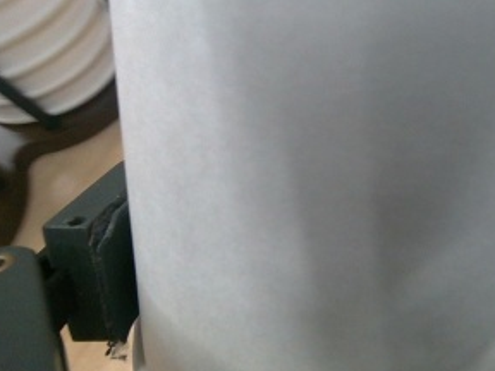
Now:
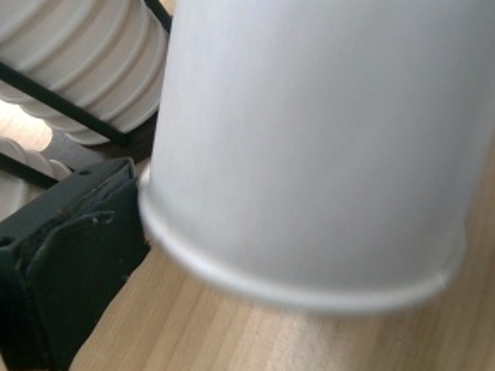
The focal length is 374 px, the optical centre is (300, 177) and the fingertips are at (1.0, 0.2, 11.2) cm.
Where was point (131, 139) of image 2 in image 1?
[60, 123]
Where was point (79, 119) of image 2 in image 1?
[5, 92]
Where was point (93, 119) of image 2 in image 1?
[20, 93]
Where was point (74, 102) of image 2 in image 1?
out of view
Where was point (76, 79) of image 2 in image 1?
[5, 46]
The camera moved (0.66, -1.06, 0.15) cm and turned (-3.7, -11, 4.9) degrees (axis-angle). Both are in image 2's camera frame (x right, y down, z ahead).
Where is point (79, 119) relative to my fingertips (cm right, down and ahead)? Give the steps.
Match in image 1: (5, 92)
Lens distortion: small
Without the rotation = (5, 92) rotated by (3.7, 11, -4.9) degrees = (98, 98)
Shift in y = 98 − 119 = -21 px
Pixels from centre = 98 − 177 = -79 px
Depth = (focal length × move down − pixels from centre × move ahead) ÷ shift = (374 × (-1.06) − (-79) × 0.15) ÷ (-21) = (-396.44 − (-11.85)) ÷ (-21) = -384.59 ÷ (-21) = 18.3 cm
Right of the camera = (x − centre x) × depth ÷ focal length = (79 − 300) × 18.3 ÷ 374 = -10.8 cm
Down from the camera = (y − centre y) × depth ÷ focal length = (119 − 177) × 18.3 ÷ 374 = -2.8 cm
From the fingertips = (right, down, depth) − fingertips = (-10.8, -2.8, 18.3) − (1.0, 0.2, 11.2) = (-11.8, -3.0, 7.1) cm
If I closed now, would that point be between the fingertips? no
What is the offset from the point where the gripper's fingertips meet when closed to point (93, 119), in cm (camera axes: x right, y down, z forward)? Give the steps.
Match in image 1: (20, 93)
Lens distortion: small
Without the rotation = (20, 93) rotated by (3.7, 11, -4.9) degrees = (110, 97)
Shift in y = 97 − 119 = -22 px
Pixels from centre = 97 − 177 = -80 px
Depth = (focal length × move down − pixels from centre × move ahead) ÷ shift = (374 × (-1.06) − (-80) × 0.15) ÷ (-22) = (-396.44 − (-12)) ÷ (-22) = -384.44 ÷ (-22) = 17.5 cm
Right of the camera = (x − centre x) × depth ÷ focal length = (93 − 300) × 17.5 ÷ 374 = -9.7 cm
Down from the camera = (y − centre y) × depth ÷ focal length = (119 − 177) × 17.5 ÷ 374 = -2.7 cm
From the fingertips = (right, down, depth) − fingertips = (-9.7, -2.7, 17.5) − (1.0, 0.2, 11.2) = (-10.7, -2.9, 6.3) cm
If I closed now, would that point be between the fingertips? no
